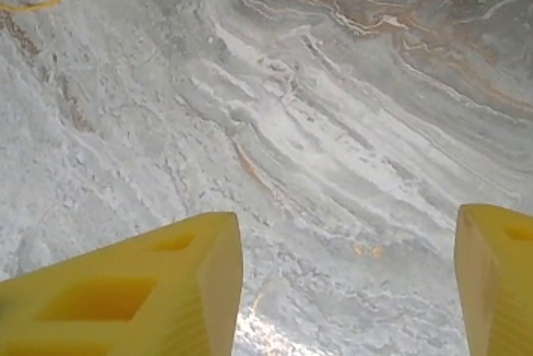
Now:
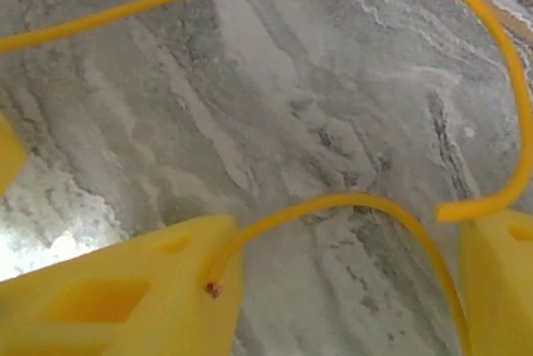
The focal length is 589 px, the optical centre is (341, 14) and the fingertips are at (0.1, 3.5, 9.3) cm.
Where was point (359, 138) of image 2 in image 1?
[284, 62]
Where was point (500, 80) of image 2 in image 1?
[324, 19]
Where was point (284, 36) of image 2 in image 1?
[248, 40]
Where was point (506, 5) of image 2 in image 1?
out of view
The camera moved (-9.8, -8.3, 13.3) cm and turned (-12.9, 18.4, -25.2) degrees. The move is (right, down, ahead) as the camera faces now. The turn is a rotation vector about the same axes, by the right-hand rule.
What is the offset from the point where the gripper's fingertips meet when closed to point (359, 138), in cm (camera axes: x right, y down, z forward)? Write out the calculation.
Same point in image 1: (284, 62)
Lens distortion: small
With the camera's turn undone = (284, 62) rotated by (12.9, -18.4, 25.2) degrees = (97, -146)
Disparity in y = -146 - 138 = -284 px
Pixels from centre = -146 - 14 = -160 px
Depth = (focal length * move down - pixels from centre * move ahead) / disparity = (589 * (-8.3) - (-160) * 13.3) / (-284) = (-4888.7 - (-2128)) / (-284) = -2760.7 / (-284) = 9.7 cm
Right of the camera = (x - centre x) * depth / focal length = (359 - 341) * 9.7 / 589 = 0.3 cm
Down from the camera = (y - centre y) * depth / focal length = (138 - 14) * 9.7 / 589 = 2.0 cm
Offset = (right, down, depth) - fingertips = (0.3, 2.0, 9.7) - (0.1, 3.5, 9.3) = (0.2, -1.5, 0.4) cm
Between the fingers? maybe
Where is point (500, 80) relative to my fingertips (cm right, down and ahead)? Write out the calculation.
Same point in image 1: (324, 19)
Lens distortion: small
With the camera's turn undone = (324, 19) rotated by (12.9, -18.4, 25.2) degrees = (159, -169)
Disparity in x = 159 - 500 = -341 px
Pixels from centre = 159 - 341 = -182 px
Depth = (focal length * move right - pixels from centre * move ahead) / disparity = (589 * (-9.8) - (-182) * 13.3) / (-341) = (-5772.2 - (-2420.6)) / (-341) = -3351.6 / (-341) = 9.8 cm
Right of the camera = (x - centre x) * depth / focal length = (500 - 341) * 9.8 / 589 = 2.6 cm
Down from the camera = (y - centre y) * depth / focal length = (80 - 14) * 9.8 / 589 = 1.1 cm
Offset = (right, down, depth) - fingertips = (2.6, 1.1, 9.8) - (0.1, 3.5, 9.3) = (2.5, -2.4, 0.5) cm
Between the fingers? no
